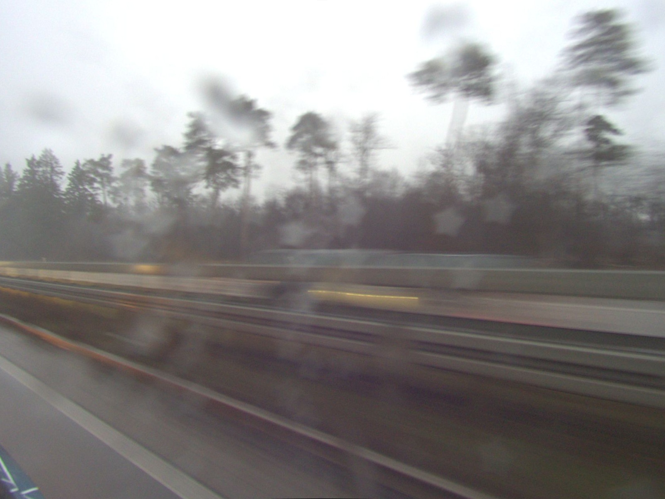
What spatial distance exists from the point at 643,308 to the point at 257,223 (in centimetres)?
5105

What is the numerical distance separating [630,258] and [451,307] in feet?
4.53

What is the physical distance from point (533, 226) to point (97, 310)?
24014mm

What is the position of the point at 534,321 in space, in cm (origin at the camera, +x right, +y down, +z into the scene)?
(179, 62, 371)

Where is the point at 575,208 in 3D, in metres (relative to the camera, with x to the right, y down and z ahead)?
(14.67, -2.42, 25.39)

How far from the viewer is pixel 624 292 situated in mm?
2827

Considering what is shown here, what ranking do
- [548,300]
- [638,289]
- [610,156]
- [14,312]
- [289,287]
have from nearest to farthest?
[638,289] < [548,300] < [289,287] < [14,312] < [610,156]

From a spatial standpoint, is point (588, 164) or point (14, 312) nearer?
point (14, 312)

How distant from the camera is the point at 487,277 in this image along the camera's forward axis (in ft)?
11.2

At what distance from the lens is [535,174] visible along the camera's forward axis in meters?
28.9

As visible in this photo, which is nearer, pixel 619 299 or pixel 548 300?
pixel 619 299

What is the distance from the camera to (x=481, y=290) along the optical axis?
3431 millimetres

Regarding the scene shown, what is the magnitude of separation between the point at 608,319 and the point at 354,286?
2151mm

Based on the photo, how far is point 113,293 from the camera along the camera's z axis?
25.3 feet

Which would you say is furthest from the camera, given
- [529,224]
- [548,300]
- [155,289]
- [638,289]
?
[529,224]

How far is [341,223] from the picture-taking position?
468cm

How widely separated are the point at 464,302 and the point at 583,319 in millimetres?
919

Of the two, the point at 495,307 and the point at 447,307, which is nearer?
the point at 495,307

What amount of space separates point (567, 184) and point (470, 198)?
6.63 meters

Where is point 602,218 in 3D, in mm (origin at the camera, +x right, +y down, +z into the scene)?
(15465, -1694, 24057)

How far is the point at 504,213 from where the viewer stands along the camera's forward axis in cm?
2829

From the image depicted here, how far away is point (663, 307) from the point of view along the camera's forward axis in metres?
2.72

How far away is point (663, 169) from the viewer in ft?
78.7
